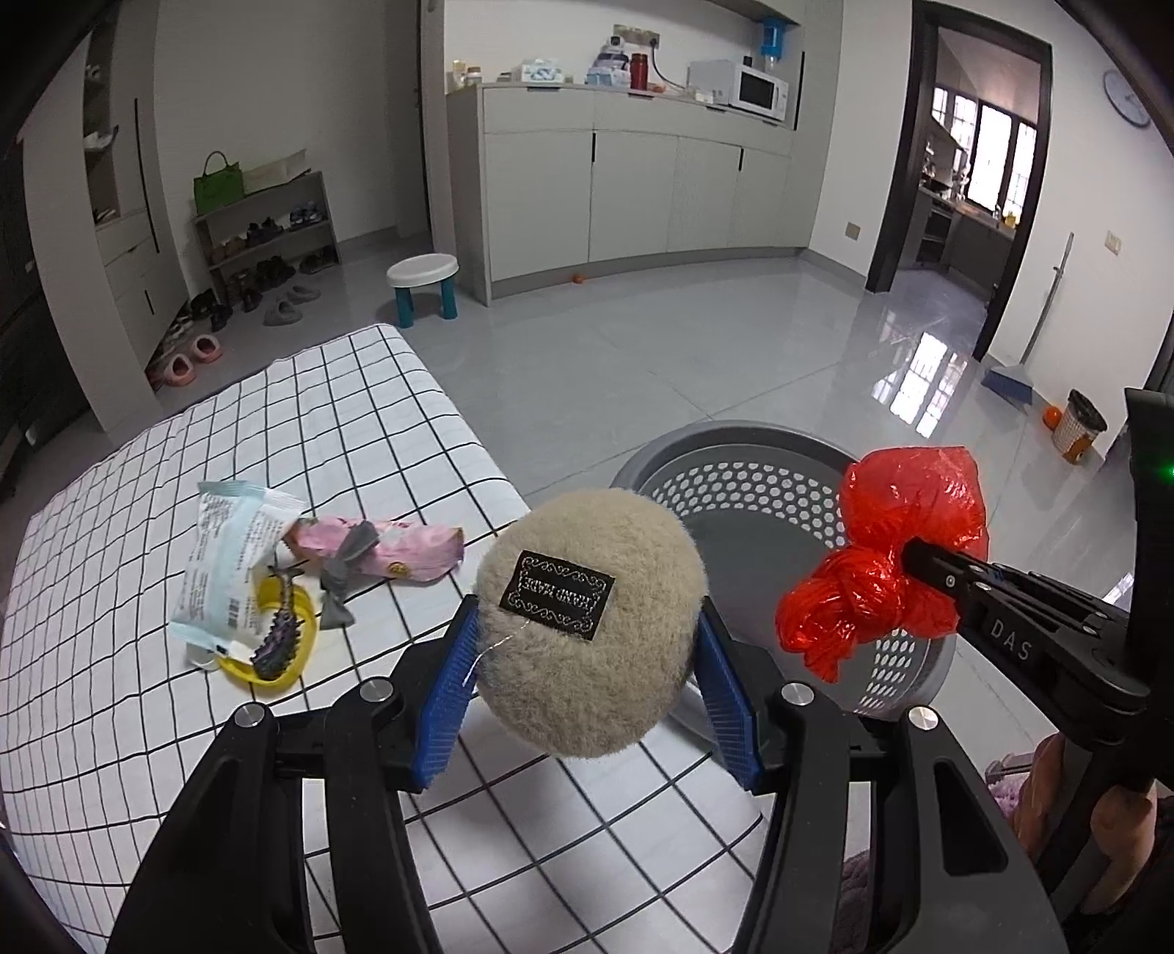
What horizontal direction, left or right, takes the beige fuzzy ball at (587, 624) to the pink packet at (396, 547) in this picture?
left
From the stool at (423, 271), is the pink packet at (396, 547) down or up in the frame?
down
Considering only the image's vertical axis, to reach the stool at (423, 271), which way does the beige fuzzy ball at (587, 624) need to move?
up
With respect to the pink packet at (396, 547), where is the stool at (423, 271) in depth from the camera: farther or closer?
farther
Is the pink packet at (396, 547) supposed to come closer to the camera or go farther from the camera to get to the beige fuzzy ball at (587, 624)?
closer
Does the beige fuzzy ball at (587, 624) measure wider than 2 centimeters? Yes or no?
Yes
